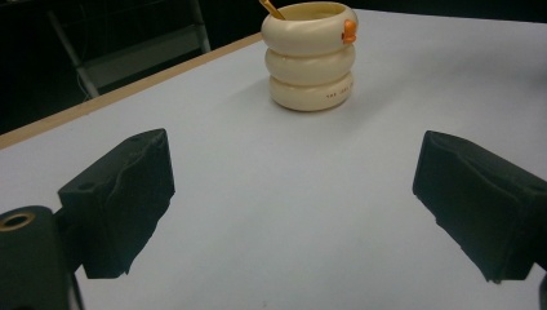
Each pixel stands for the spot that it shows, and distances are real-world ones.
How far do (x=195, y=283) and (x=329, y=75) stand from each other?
0.231 meters

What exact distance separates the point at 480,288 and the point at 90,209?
0.199 m

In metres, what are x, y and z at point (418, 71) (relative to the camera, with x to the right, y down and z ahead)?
(0.200, -0.115, 0.385)

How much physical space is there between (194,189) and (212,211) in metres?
0.034

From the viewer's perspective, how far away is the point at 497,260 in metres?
0.066

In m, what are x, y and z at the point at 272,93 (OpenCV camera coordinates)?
(-0.001, -0.074, 0.337)

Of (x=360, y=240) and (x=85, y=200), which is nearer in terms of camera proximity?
(x=85, y=200)

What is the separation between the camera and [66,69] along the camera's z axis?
1.495 metres

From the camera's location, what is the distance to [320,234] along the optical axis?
20.1cm

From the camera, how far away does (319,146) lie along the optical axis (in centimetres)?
27.9

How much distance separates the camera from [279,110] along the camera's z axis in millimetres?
342

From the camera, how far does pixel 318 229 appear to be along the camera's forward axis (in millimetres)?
204

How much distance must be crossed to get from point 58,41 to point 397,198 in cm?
177.8

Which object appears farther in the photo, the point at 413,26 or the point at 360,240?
the point at 413,26

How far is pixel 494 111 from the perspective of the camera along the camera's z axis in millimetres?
295

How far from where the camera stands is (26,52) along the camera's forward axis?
1.470 m

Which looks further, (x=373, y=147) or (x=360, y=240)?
(x=373, y=147)

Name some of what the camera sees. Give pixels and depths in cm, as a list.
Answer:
- pot (311, 54): 28.3 cm
